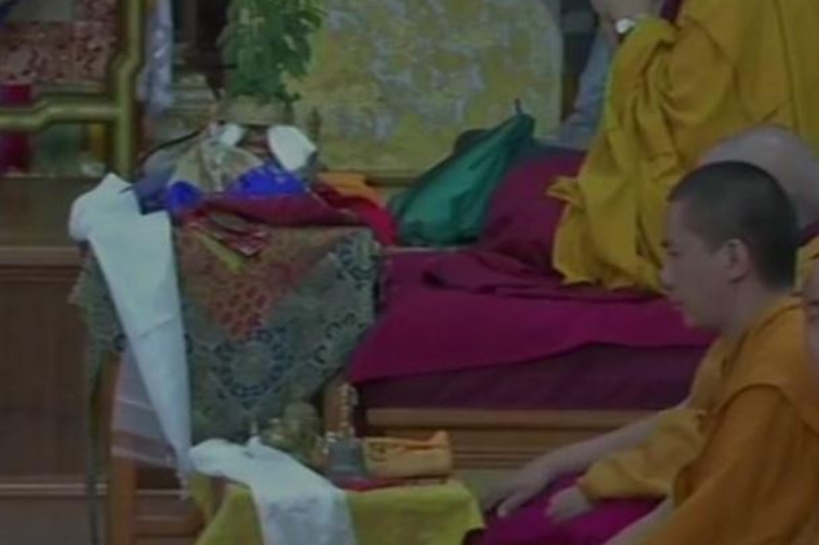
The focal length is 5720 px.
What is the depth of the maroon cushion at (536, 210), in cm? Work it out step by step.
Edge pixels: (556, 149), (519, 260)
Real size ≈ 21.1 cm
Size in pixels = √((556 - 519)² + (260 - 149)²) = 117 px
Depth = focal length × real size / size in pixels = 5720 × 21.1 / 117 = 1031.6 cm
